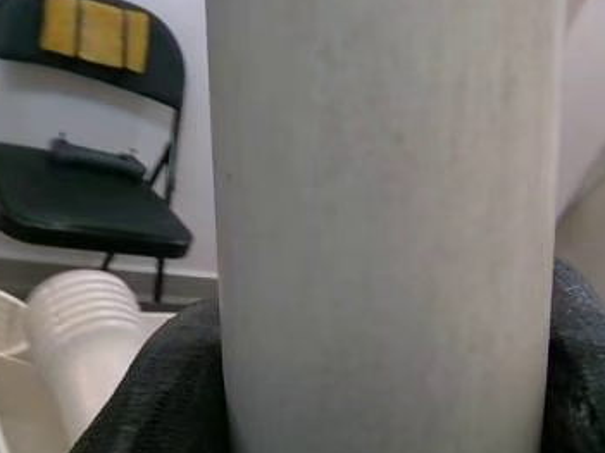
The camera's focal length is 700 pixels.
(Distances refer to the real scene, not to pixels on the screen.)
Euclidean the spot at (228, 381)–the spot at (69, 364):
26.4 centimeters
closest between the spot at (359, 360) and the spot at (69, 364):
The spot at (359, 360)
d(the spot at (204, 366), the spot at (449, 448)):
2.6 centimeters
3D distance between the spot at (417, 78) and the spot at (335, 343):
2.4 centimeters
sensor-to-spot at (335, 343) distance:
6.1 centimeters
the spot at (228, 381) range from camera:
7.0 centimeters
